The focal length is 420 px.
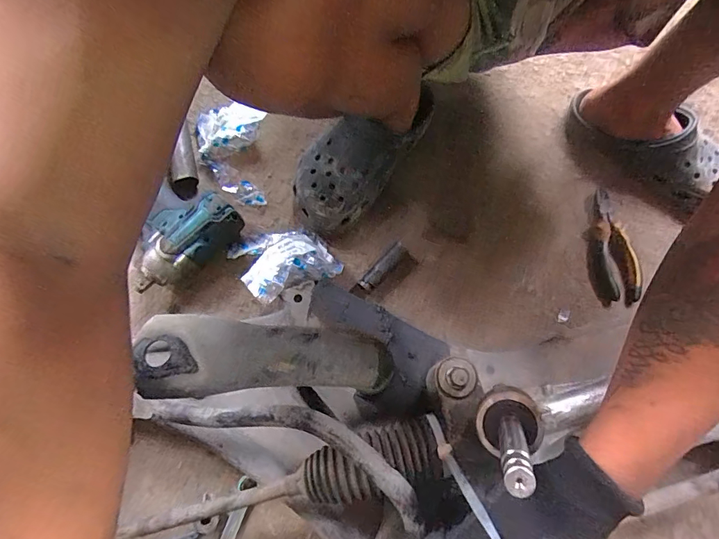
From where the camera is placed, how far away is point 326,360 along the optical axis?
0.310m

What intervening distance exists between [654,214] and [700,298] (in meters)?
0.403

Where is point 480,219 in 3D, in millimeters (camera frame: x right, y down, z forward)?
(171, -70, 580)

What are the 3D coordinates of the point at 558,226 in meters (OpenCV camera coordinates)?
(0.281, -0.060, 0.574)

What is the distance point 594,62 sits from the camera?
25.23 inches

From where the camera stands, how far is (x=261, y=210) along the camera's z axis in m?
0.580

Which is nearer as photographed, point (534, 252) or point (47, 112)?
point (47, 112)

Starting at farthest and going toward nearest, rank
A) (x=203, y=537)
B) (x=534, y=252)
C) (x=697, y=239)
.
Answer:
(x=534, y=252) > (x=203, y=537) > (x=697, y=239)

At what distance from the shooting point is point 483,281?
55.6 cm

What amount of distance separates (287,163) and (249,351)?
1.200 ft

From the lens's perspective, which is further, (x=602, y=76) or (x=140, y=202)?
(x=602, y=76)

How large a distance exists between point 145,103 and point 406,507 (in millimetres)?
313

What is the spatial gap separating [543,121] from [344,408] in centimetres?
50.2

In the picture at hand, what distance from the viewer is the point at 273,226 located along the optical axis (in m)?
0.574

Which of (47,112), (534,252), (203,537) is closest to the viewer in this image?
(47,112)

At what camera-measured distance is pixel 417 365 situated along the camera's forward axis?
18.10 inches

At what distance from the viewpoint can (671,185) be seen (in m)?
0.552

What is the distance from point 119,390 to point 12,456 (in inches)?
2.09

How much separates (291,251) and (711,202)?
1.289ft

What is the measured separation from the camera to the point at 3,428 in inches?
7.95

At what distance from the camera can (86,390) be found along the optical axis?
0.224 m

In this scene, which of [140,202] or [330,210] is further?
[330,210]

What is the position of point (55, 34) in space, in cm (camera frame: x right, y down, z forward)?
(-11.1, -8.7, 16.1)
